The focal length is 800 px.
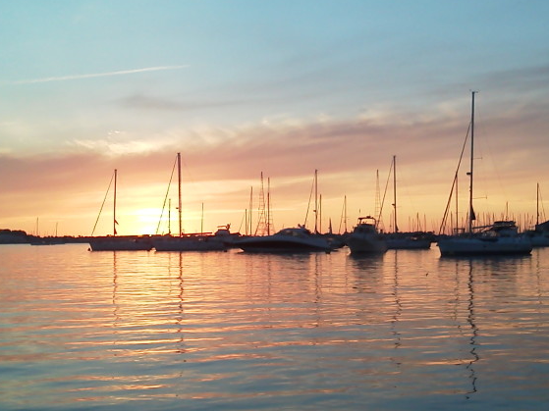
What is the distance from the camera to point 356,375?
1516 centimetres

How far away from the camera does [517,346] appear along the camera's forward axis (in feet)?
60.5

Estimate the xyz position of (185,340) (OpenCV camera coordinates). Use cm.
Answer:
(-233, 357, 2112)

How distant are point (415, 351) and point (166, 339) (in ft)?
22.9

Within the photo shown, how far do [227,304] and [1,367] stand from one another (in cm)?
1550

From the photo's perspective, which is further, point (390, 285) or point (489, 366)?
point (390, 285)

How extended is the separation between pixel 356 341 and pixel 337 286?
852 inches

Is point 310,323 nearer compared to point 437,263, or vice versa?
point 310,323

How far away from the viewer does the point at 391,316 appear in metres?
26.2

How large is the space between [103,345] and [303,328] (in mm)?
5928

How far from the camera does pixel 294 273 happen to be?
57.1 metres

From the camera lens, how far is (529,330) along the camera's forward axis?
21595 millimetres

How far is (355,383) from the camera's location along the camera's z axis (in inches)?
566

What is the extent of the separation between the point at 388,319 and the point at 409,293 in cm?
1091

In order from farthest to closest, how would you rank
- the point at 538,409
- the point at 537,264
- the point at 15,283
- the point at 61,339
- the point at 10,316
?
the point at 537,264 → the point at 15,283 → the point at 10,316 → the point at 61,339 → the point at 538,409

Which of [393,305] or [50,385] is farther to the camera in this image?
[393,305]

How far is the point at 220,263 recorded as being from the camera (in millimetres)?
80107

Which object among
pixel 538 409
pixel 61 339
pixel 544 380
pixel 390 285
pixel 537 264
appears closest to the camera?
pixel 538 409

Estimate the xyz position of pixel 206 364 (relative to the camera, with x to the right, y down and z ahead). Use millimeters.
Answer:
(-1435, 3397, 17084)

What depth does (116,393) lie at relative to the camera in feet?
46.1

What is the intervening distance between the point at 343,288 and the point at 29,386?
86.0 ft

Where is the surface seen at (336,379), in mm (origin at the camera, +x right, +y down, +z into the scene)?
(1161, 3263, 14856)

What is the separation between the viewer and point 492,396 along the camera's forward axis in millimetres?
12836
